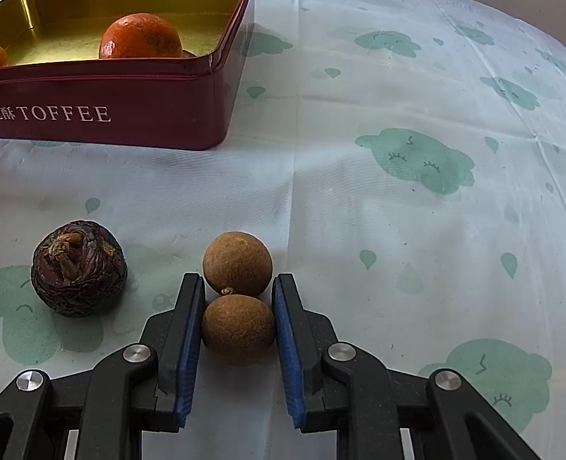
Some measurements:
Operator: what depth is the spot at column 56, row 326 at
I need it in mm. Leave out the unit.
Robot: 113
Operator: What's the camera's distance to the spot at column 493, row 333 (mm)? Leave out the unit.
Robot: 130
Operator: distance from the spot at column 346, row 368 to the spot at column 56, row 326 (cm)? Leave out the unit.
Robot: 10.7
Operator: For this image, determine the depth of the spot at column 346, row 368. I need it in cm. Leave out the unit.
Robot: 7.6
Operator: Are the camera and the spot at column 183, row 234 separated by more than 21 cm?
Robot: no
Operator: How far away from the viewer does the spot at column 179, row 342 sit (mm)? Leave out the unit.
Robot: 83
